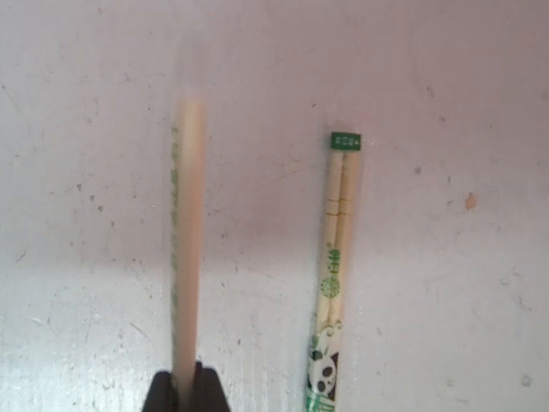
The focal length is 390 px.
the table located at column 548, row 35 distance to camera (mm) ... 188
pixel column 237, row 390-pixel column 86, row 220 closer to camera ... pixel column 86, row 220
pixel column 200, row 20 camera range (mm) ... 145
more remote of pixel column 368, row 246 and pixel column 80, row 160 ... pixel column 368, row 246
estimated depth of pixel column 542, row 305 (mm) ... 198
